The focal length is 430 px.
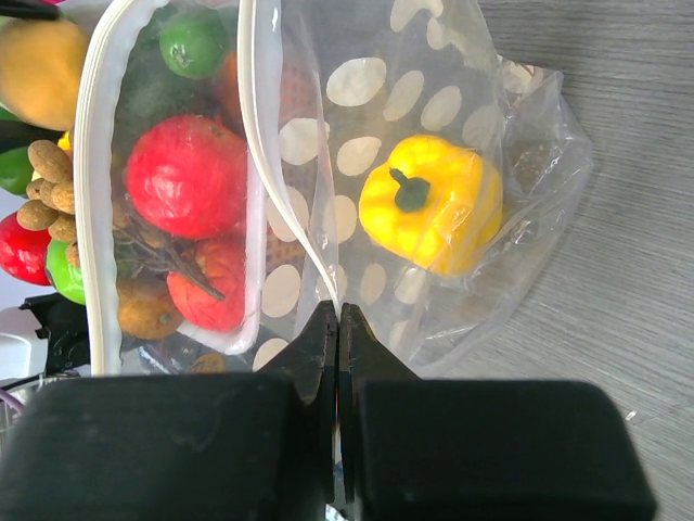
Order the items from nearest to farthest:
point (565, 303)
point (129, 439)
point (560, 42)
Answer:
1. point (129, 439)
2. point (560, 42)
3. point (565, 303)

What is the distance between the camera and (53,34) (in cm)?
29.7

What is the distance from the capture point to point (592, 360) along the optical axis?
27.1cm

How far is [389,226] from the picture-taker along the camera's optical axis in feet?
0.749

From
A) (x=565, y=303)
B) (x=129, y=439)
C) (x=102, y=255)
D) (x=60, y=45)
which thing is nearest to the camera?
(x=129, y=439)

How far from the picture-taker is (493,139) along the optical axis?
0.838 ft

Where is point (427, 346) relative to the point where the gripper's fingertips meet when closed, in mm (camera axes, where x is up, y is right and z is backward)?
(-46, 61, -163)

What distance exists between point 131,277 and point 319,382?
4.37 inches

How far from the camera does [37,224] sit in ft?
0.924

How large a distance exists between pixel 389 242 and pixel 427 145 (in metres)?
0.055

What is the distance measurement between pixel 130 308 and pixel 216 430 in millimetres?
143

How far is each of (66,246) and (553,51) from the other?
37.2 cm

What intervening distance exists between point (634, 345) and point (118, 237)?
11.14 inches

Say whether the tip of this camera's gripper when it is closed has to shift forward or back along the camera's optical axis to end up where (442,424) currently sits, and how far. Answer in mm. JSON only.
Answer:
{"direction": "back", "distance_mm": 117}

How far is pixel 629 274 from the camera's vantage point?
0.251 metres

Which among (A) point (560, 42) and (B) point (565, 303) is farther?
(B) point (565, 303)

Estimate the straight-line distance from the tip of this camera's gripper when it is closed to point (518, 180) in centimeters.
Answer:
18.0

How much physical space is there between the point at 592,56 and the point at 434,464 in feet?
0.929

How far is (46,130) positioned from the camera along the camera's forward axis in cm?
31.6

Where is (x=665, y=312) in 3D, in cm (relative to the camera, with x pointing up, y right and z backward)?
(-3.0, 18.3, -24.3)

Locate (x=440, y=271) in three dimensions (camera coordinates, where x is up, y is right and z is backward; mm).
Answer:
(-7, 53, -245)

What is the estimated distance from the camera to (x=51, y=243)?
34.4cm

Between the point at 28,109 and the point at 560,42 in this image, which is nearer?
the point at 560,42

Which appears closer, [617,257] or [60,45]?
[617,257]

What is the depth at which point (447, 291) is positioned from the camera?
29.0cm

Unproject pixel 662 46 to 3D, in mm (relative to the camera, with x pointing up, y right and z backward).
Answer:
(114, 167, -224)

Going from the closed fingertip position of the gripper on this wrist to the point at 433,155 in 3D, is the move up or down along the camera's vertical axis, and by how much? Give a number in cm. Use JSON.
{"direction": "up", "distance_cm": 7.2}
